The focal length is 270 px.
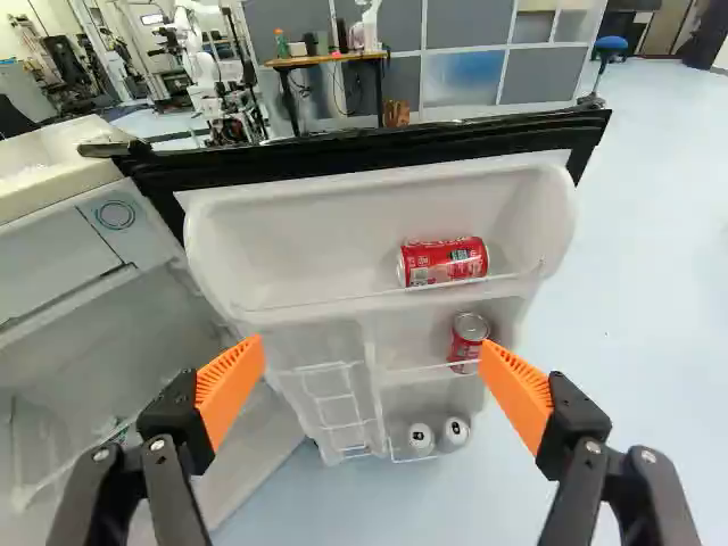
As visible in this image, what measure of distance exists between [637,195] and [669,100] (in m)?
2.82

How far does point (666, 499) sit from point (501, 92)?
364.8 centimetres

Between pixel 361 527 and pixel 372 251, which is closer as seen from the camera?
pixel 372 251

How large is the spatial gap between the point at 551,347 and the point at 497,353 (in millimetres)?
974

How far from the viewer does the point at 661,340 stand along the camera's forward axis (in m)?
0.94

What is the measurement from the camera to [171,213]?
11.01 inches

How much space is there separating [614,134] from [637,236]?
1689 mm

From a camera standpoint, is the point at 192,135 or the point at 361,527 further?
the point at 192,135

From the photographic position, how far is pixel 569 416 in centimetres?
11.2

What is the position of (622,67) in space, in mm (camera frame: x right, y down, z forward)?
(3865, -3385, 4055)

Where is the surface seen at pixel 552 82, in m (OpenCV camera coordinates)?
(1.835, -2.091, 2.755)

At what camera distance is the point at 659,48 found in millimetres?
4066

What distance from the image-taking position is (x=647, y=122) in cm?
255.3

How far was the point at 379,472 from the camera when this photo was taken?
2.345ft

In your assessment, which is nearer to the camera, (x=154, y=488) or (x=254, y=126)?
(x=154, y=488)

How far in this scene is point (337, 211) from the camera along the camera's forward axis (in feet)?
0.93

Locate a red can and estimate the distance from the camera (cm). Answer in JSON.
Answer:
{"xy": [446, 261], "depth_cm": 31.0}

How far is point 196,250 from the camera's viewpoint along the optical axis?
27.1 centimetres
